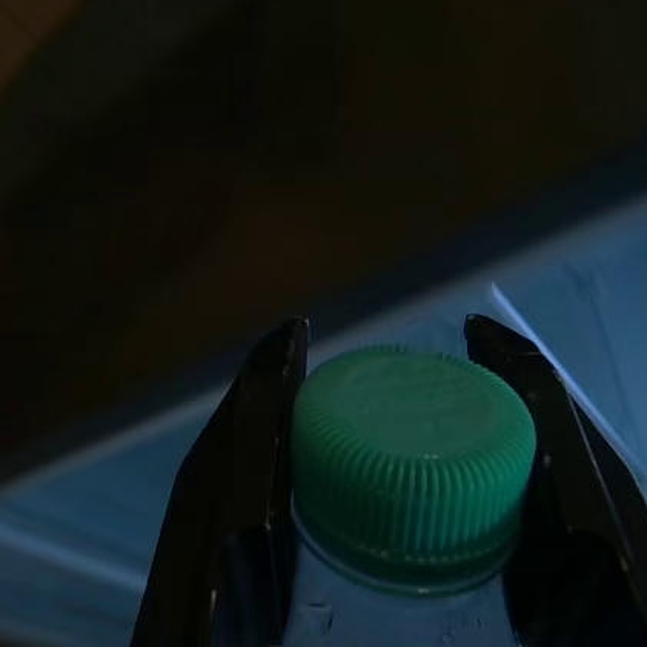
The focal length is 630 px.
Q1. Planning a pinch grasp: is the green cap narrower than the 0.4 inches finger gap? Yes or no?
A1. No

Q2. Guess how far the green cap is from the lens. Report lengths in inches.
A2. 2.5

